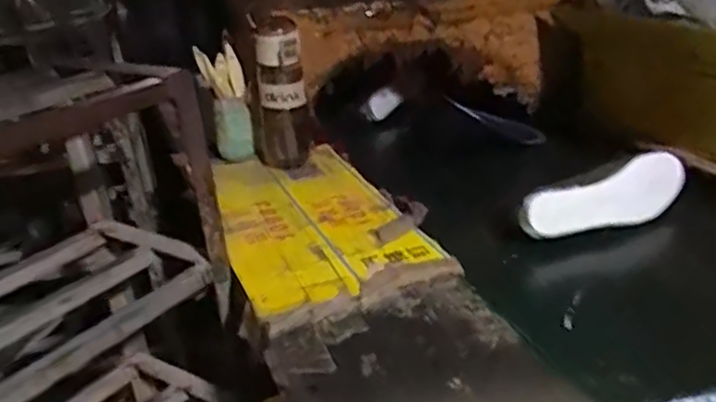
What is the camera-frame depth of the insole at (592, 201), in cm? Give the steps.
Edge pixels: (518, 214), (685, 179)
Real size across the view: about 21.7 cm
Size in the image = sqrt((685 - 518)^2 + (214 - 179)^2) = 171 px
Focal length: about 650 px
Depth = focal length * real size / size in the image = 650 * 21.7 / 171 = 82.5 cm
